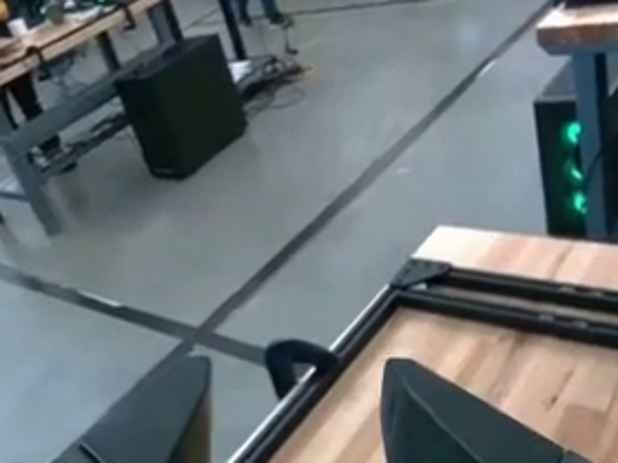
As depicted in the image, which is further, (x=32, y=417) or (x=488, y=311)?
(x=32, y=417)

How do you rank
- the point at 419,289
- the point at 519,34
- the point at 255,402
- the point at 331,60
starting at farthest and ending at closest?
the point at 331,60
the point at 519,34
the point at 255,402
the point at 419,289

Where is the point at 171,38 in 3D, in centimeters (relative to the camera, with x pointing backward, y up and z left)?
(-362.8, 97.1, 69.9)

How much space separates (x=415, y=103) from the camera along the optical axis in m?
3.593

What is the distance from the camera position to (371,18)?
5.043 m

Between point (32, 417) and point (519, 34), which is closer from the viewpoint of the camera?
point (32, 417)

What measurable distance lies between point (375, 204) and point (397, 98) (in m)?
1.062

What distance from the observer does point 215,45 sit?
3.541 metres

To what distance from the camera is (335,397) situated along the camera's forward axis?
31.90 inches

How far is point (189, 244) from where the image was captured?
294.0 centimetres

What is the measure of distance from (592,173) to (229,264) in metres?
1.374

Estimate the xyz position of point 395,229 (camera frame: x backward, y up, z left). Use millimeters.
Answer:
(-2644, 5, -306)

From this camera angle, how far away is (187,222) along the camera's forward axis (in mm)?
3099

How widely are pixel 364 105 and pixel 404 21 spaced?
4.325ft

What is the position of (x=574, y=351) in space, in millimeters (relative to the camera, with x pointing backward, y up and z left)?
(-785, -128, -281)

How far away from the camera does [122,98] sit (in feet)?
11.255

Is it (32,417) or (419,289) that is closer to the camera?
(419,289)

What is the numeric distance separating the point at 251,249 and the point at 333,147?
0.841 metres

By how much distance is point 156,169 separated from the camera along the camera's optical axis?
140.65 inches

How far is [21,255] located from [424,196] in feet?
6.105

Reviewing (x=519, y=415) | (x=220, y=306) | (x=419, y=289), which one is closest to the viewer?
(x=519, y=415)

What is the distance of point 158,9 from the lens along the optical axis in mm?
3574

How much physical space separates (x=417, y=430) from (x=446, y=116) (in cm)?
338.4
